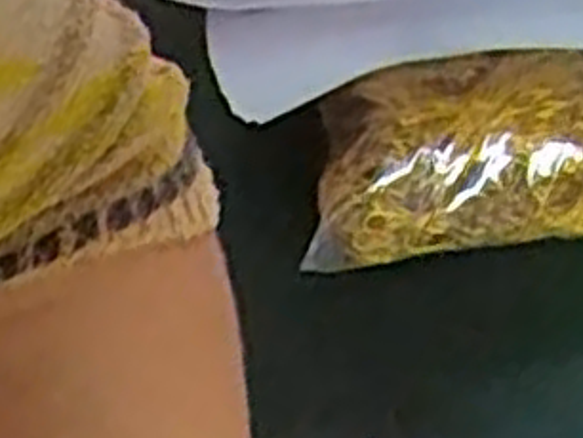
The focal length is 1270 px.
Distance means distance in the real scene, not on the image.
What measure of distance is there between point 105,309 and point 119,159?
36 mm

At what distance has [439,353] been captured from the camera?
59.8cm

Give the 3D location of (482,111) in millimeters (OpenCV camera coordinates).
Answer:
(88, -49, 584)

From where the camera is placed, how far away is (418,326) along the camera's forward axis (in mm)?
607

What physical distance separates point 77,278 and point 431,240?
32.7 centimetres

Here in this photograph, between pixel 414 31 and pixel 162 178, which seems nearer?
pixel 162 178

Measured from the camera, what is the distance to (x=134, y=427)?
295mm

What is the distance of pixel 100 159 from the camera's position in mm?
308

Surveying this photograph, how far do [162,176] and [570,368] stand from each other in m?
0.326

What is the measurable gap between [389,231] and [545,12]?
0.129 m

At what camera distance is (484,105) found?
58.4 centimetres

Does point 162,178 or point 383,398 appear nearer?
point 162,178

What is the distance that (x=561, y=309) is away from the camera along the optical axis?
610 mm

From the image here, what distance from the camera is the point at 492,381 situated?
0.588 metres

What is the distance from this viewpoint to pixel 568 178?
0.601 meters

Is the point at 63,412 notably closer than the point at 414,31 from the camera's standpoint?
Yes

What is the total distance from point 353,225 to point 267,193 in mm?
45

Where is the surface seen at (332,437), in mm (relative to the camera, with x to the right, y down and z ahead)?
(18, 99, 570)

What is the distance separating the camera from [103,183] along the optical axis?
0.307 meters

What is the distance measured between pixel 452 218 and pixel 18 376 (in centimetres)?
34.2

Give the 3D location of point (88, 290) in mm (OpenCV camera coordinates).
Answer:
(-47, 17, 303)
